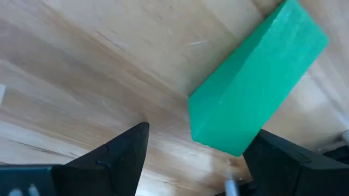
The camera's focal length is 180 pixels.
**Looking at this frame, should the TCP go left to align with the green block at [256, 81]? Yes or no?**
no

